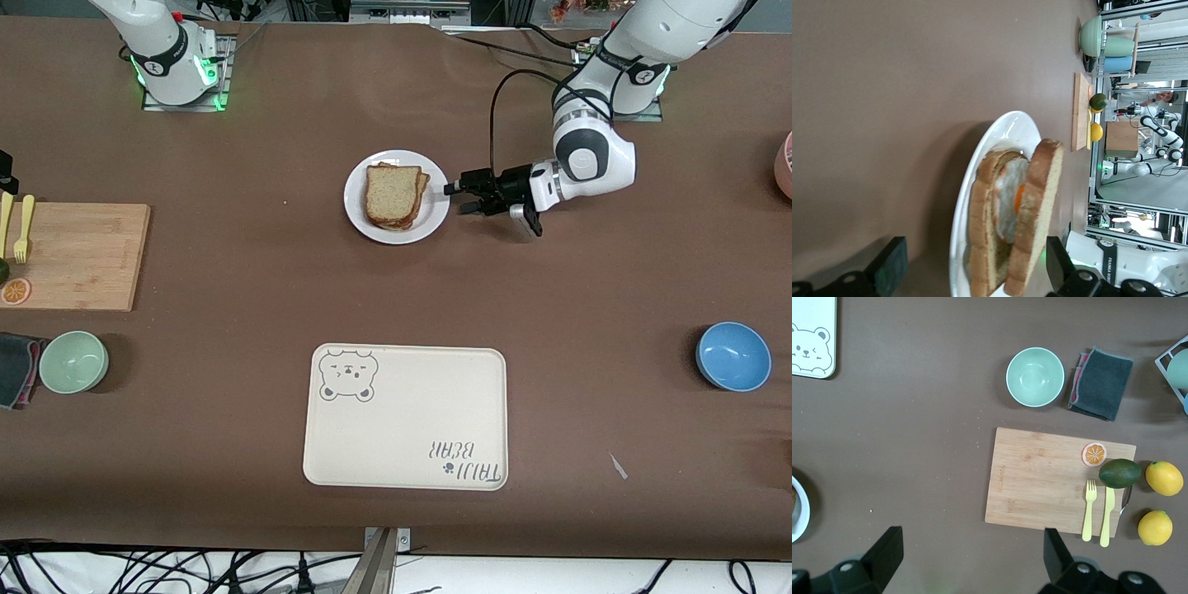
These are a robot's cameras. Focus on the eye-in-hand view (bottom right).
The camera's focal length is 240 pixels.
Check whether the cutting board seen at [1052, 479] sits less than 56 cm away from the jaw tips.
Yep.
